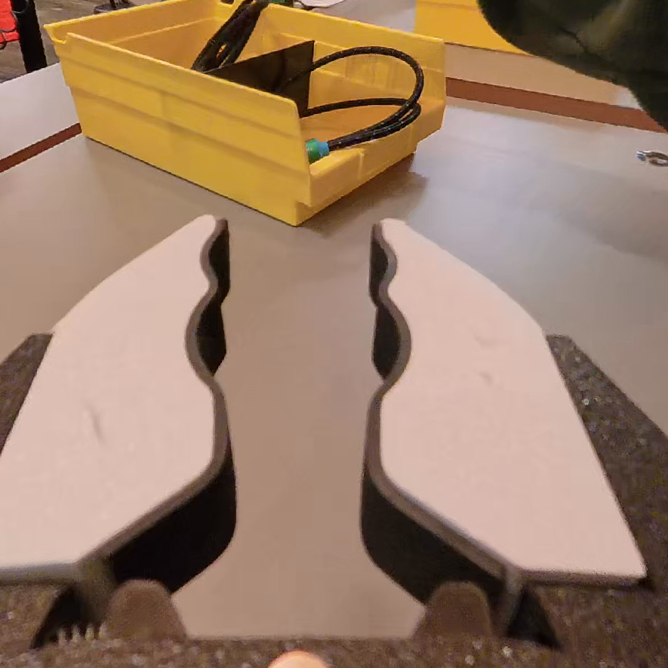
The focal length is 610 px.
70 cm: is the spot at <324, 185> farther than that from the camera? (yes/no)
no

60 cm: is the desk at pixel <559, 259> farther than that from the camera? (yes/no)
no

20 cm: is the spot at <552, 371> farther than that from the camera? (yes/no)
no

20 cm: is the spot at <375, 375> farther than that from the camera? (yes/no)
yes

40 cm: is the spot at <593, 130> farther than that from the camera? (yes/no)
yes

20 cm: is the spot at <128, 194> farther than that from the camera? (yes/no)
yes

